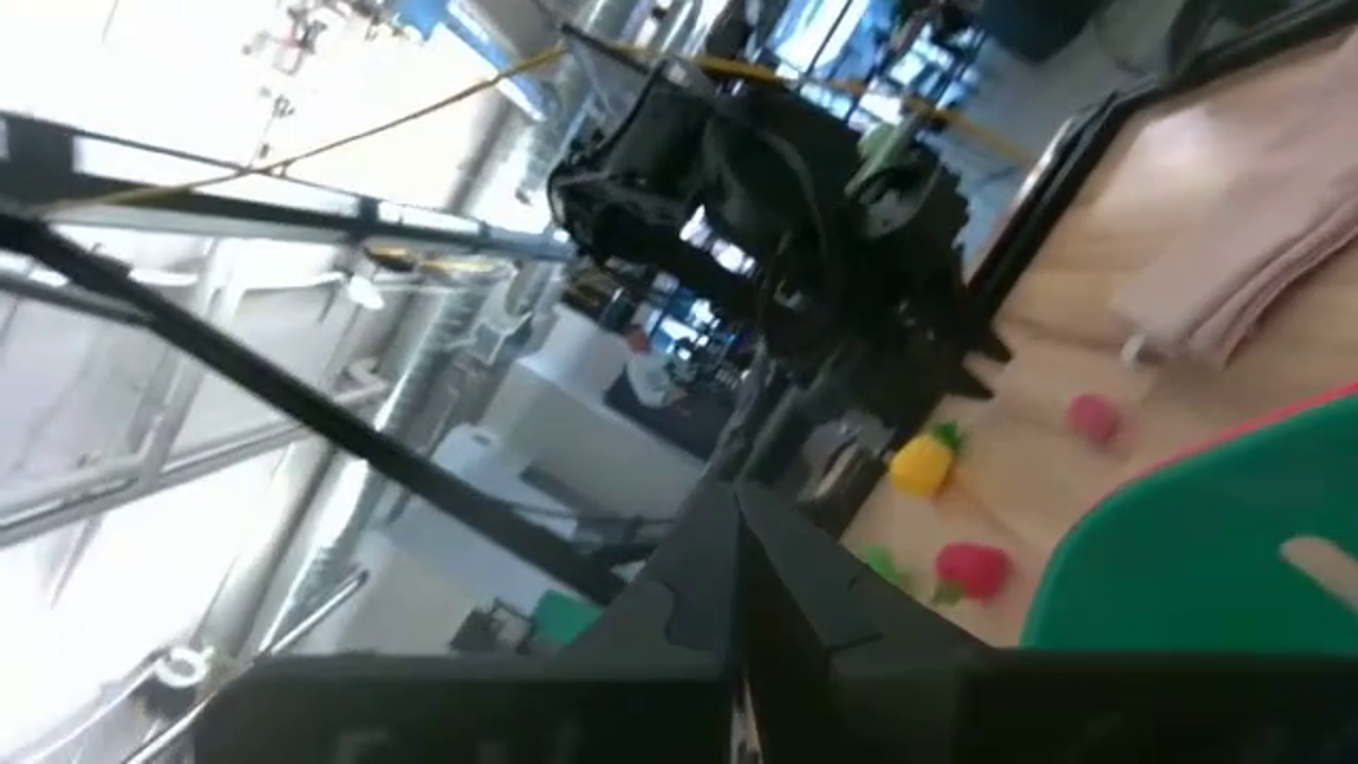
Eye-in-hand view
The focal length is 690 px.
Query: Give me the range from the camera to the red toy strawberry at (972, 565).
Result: Its depth is about 0.451m.
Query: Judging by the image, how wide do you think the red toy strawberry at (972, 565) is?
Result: Around 0.045m, I'd say.
